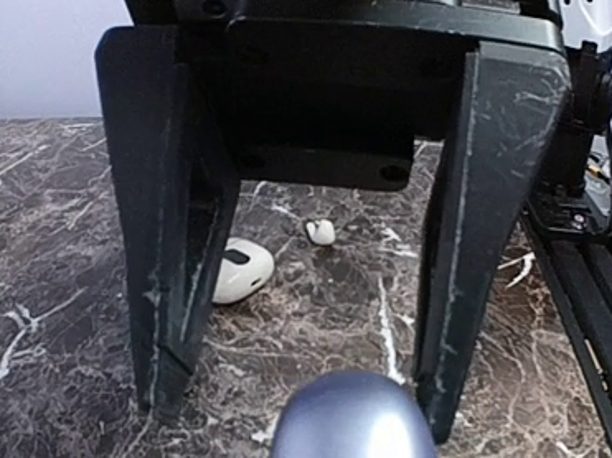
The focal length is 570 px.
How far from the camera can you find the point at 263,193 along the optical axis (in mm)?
478

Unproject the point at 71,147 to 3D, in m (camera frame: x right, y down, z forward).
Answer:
(-0.255, -0.092, 0.579)

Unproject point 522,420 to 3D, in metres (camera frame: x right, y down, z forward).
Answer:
(0.108, 0.096, 0.259)

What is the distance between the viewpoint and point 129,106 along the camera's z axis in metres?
0.108

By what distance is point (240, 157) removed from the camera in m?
0.156

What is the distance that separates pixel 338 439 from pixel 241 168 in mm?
100

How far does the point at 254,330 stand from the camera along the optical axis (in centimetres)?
32.1

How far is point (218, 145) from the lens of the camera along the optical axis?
0.477ft

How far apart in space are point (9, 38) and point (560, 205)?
74.3cm

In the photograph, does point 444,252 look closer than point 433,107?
Yes

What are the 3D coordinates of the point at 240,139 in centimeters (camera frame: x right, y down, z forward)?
(-1.8, -2.4, 15.1)

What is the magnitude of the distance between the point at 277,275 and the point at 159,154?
0.269 meters

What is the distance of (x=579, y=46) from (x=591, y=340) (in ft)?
0.767

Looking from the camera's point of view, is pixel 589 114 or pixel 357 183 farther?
pixel 589 114

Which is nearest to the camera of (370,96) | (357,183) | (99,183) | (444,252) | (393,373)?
(444,252)

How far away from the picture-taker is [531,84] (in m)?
0.101

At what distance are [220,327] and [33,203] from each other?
25.1cm

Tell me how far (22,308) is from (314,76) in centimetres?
29.0

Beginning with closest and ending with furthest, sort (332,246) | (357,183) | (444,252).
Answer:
(444,252) → (357,183) → (332,246)

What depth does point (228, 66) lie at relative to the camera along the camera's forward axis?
0.419ft

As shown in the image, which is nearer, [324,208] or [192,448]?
[192,448]

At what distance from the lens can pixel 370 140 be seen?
149mm

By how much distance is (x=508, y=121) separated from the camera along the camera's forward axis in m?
0.100
